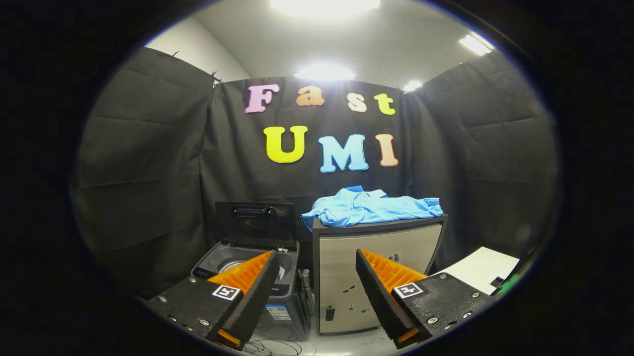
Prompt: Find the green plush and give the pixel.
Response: No green plush in view, so I can't say.

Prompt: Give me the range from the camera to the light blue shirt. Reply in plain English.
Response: It's 0.427 metres away.

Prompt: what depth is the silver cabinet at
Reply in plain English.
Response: Roughly 0.352 metres.

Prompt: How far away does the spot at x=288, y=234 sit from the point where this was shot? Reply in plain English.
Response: 0.627 metres from the camera.

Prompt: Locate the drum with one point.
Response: x=230, y=263

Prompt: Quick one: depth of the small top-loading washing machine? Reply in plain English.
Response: Roughly 0.344 metres from the viewpoint.

